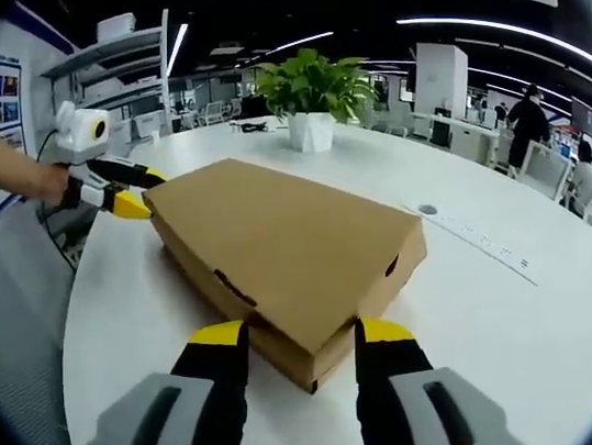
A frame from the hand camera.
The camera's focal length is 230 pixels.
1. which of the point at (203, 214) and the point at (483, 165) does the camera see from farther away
the point at (483, 165)
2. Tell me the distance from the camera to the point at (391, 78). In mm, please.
about 5022 mm
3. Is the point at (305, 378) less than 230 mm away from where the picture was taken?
yes
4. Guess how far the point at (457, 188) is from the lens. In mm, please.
about 461 mm
